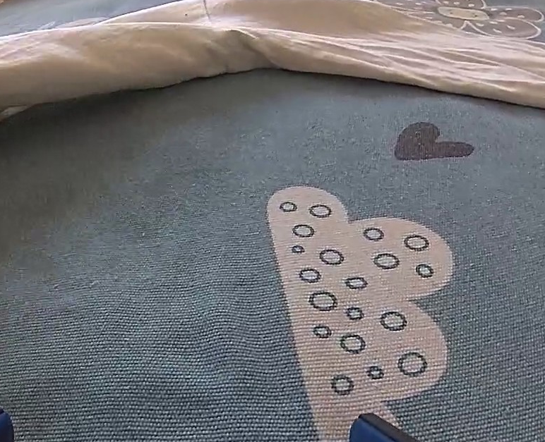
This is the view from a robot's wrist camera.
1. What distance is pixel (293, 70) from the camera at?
33.3cm.
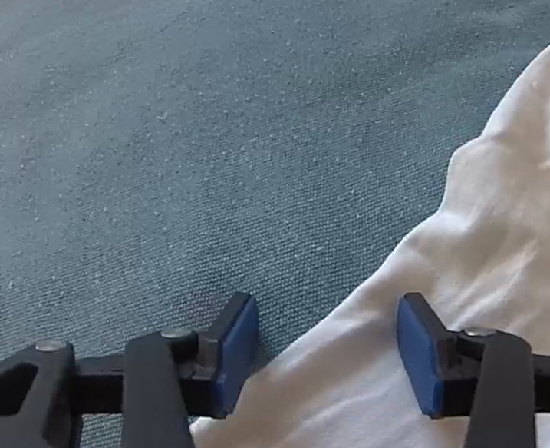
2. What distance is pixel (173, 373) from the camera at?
9.5cm.
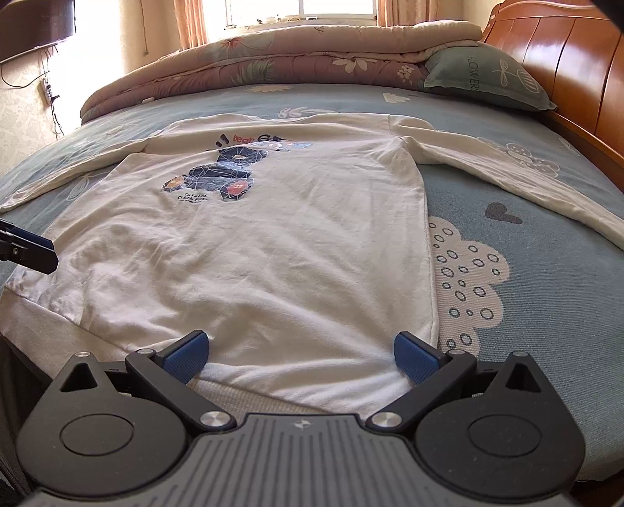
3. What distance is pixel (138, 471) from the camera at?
3.8cm.
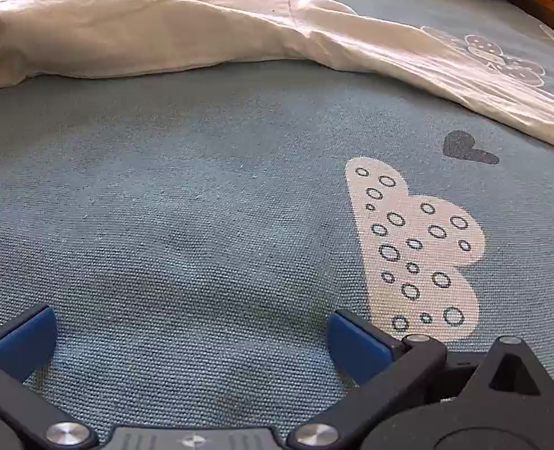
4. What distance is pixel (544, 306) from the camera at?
16.9cm.
